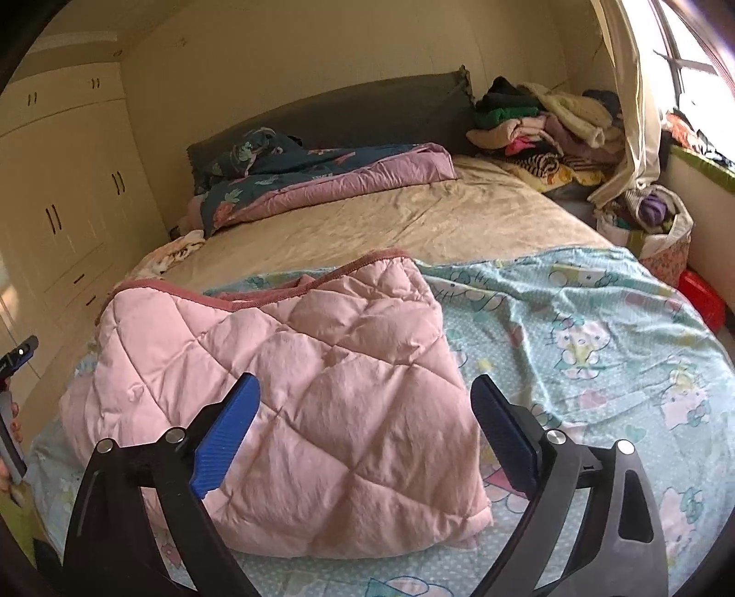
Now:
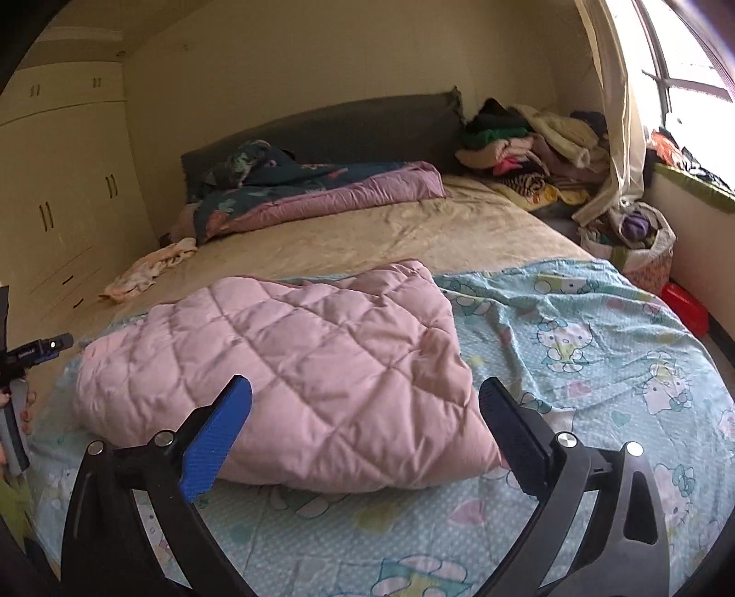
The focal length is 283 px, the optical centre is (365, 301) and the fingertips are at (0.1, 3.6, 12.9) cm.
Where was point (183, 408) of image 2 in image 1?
[186, 415]
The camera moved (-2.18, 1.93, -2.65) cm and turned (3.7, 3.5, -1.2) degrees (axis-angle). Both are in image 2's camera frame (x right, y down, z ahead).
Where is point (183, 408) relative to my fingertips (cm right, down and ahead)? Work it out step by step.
Same point in image 1: (186, 415)
Lens distortion: too large to triangulate
Estimated depth: about 19.4 cm
Right of the camera: about -15.7 cm
Down from the camera: about 9.3 cm
Offset = (right, down, depth) - fingertips = (-15.7, 9.3, 19.4) - (0.1, 3.6, 12.9) = (-15.8, 5.7, 6.5) cm
Would closing now pinch that exact spot? no
